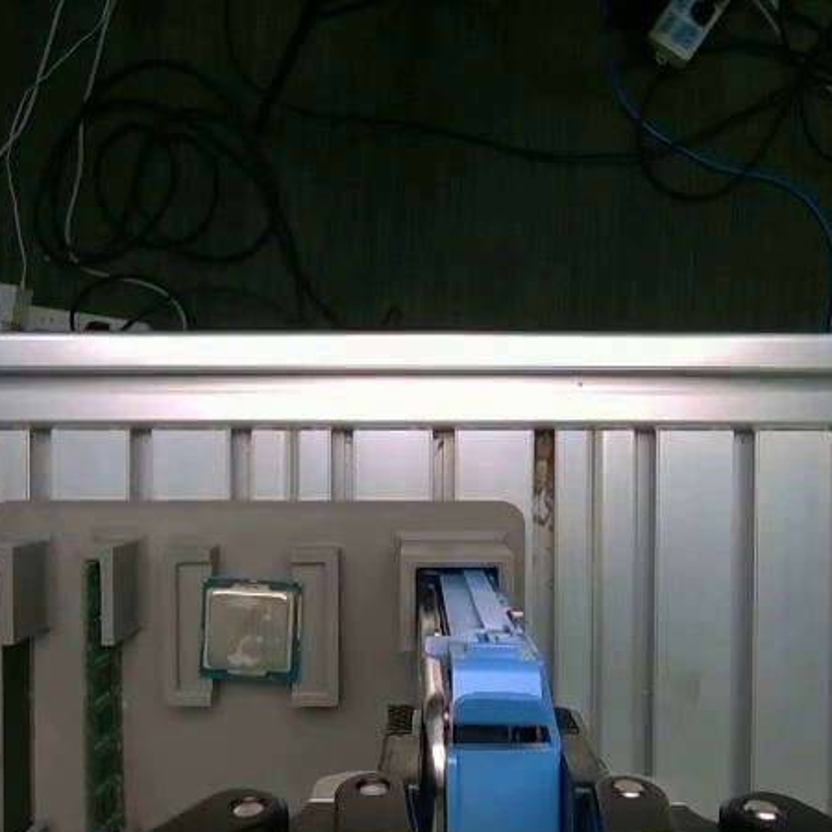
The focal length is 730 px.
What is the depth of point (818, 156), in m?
1.134
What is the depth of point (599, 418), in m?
0.291
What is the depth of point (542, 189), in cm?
112.8
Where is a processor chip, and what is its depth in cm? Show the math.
Pixel: (252, 614)
Opposite edges: (202, 627), (298, 631)
Size in the image = √((298 − 202)² + (631 − 627)²) = 96 px
Real size ≈ 3.6 cm
Depth = focal length × real size / size in the image = 730 × 3.6 / 96 = 27.4 cm
